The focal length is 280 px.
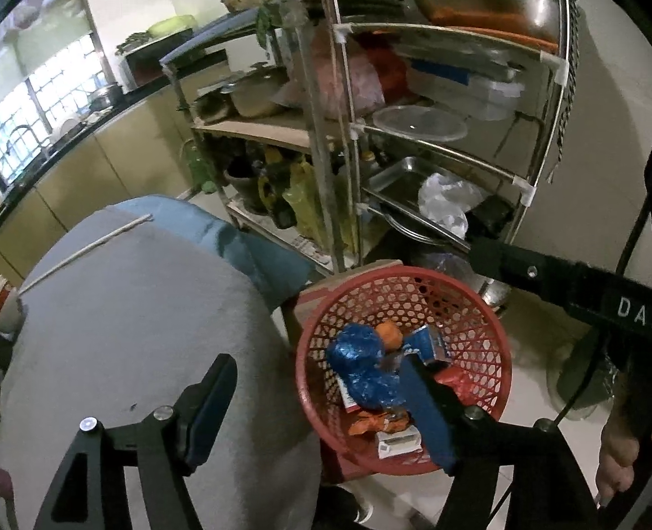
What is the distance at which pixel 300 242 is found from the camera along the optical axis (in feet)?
2.931

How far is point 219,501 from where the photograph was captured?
149mm

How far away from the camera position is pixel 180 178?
1.443 meters

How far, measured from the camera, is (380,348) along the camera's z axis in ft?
1.006

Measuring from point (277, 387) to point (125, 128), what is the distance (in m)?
1.525

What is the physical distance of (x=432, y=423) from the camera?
0.076 meters

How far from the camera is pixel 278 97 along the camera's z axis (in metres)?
0.560

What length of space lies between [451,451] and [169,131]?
5.535 ft

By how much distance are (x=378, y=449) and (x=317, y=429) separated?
0.240 ft

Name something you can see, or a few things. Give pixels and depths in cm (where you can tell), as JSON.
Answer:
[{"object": "blue packet", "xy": [427, 342], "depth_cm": 33.6}, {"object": "red mesh basket", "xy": [492, 337]}, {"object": "grey-clothed table", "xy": [128, 319], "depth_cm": 27.9}, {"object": "metal rack", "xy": [407, 158], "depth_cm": 62.5}, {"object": "white stick", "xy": [83, 251], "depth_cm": 40.3}, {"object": "crumpled blue plastic bag", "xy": [362, 364], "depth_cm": 29.5}]

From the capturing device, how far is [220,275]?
28.7 centimetres

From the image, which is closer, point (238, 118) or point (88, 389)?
point (88, 389)

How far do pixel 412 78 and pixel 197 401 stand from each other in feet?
2.315

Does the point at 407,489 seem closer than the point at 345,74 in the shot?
No

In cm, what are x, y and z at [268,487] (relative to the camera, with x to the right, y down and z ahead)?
(-4.8, 19.0, 17.6)

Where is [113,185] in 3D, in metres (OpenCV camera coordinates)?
(-1.144, -0.458, 1.128)

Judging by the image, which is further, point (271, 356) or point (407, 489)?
point (407, 489)

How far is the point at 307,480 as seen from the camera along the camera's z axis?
21.5 centimetres
